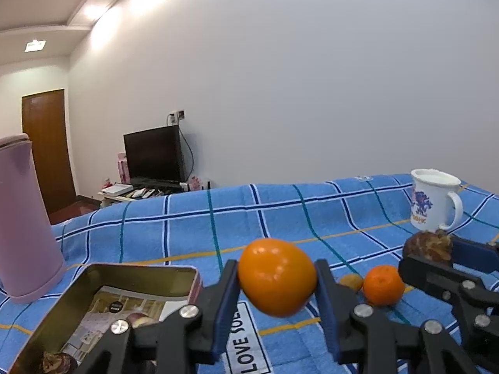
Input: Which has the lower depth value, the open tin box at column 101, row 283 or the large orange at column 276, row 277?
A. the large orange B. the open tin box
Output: A
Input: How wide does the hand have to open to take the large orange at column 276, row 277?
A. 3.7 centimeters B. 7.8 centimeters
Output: A
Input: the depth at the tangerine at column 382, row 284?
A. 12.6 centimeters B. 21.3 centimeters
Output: B
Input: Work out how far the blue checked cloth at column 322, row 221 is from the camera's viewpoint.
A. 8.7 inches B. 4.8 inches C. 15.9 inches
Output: C
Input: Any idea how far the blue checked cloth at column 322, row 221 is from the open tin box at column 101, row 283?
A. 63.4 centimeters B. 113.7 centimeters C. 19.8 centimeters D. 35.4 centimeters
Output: D
